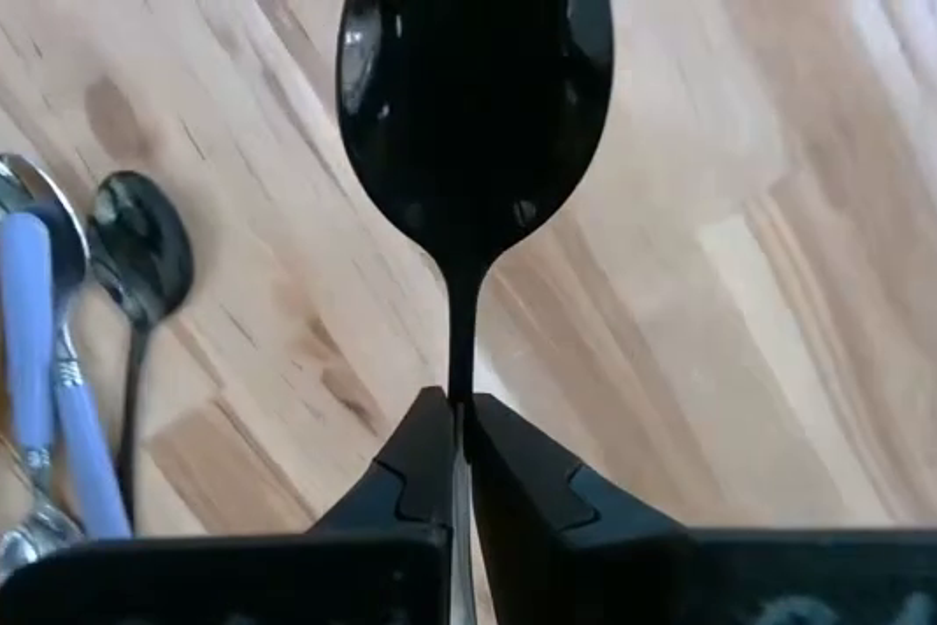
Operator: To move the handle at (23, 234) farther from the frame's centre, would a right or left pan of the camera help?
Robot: right
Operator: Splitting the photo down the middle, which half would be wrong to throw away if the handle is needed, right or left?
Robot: left
